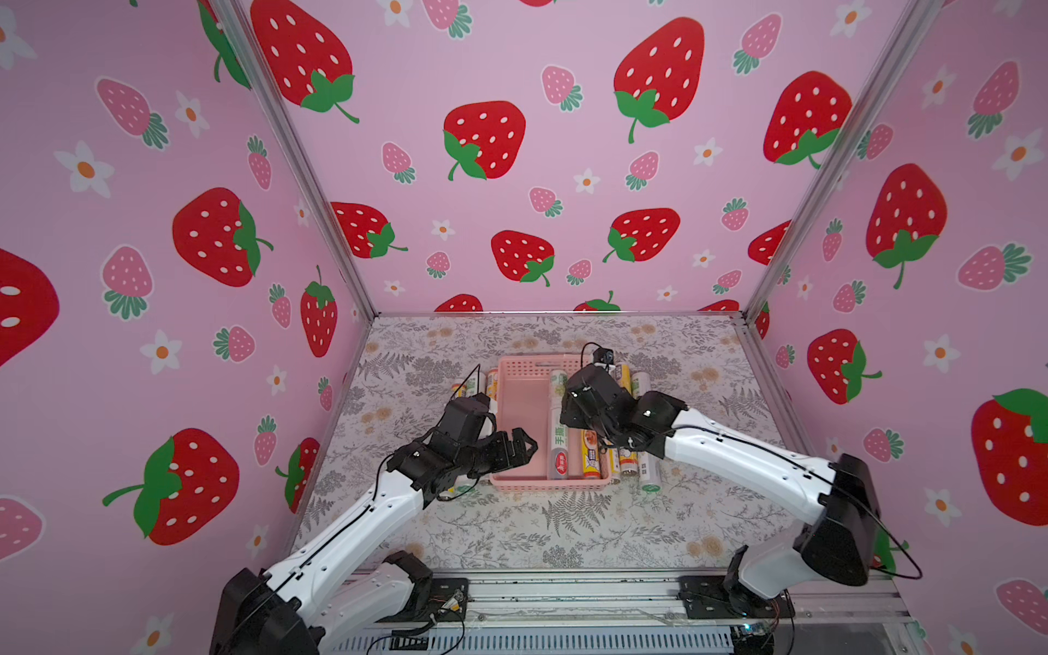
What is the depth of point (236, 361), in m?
0.724
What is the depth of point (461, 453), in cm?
60.7
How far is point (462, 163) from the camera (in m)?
0.922
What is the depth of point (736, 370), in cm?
110.7
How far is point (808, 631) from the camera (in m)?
0.724
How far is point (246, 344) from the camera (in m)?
0.751
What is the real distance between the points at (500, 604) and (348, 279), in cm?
90.7
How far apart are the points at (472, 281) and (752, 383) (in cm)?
83.5
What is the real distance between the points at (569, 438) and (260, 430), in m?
0.644
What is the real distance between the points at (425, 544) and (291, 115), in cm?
93.3
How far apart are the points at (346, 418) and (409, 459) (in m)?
0.541
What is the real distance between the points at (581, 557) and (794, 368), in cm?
75.2
